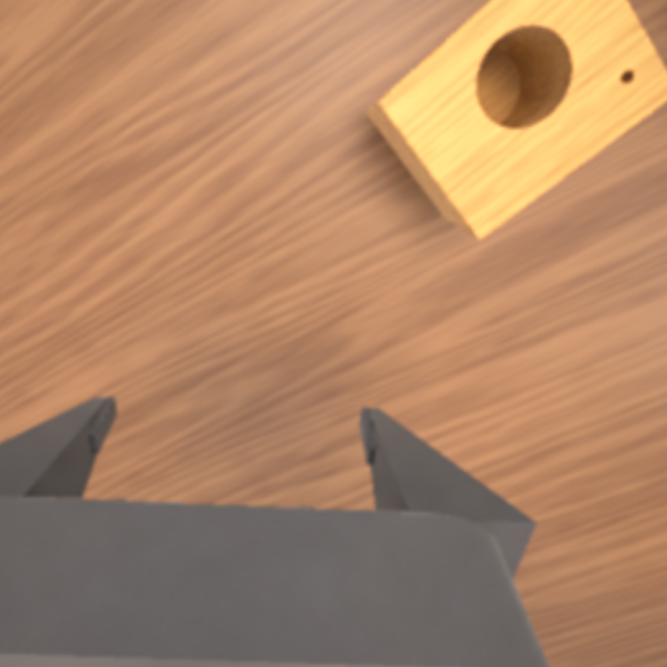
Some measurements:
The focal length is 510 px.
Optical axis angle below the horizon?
69 deg
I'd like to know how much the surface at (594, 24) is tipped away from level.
0 deg
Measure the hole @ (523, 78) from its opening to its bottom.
5.3 centimeters
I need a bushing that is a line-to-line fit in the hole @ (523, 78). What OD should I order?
3.3 centimeters
